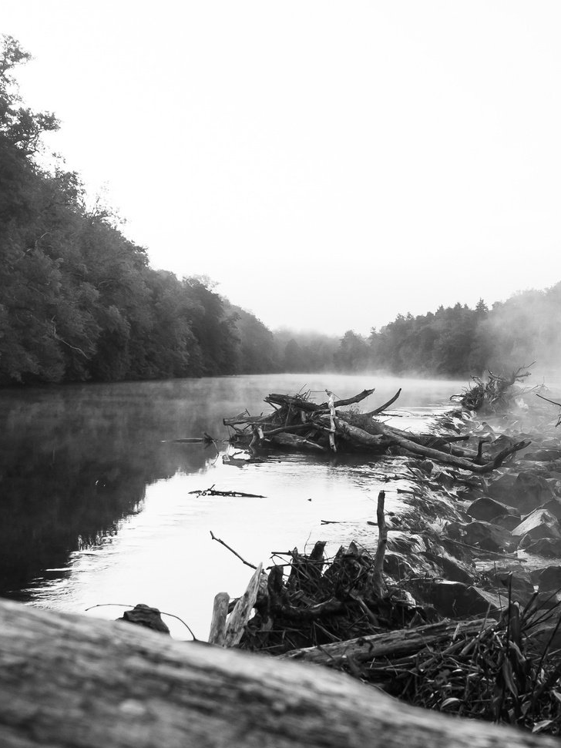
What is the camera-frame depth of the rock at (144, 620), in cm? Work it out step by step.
Edges: (121, 615), (169, 631)
Actual size parallel to the image plane ≈ 29.7 cm
Size in the image = √((169 − 121)² + (631 − 615)²) = 51 px
Focal length ≈ 840 px
Depth = focal length × actual size / size in the image = 840 × 29.7 / 51 = 489.2 cm
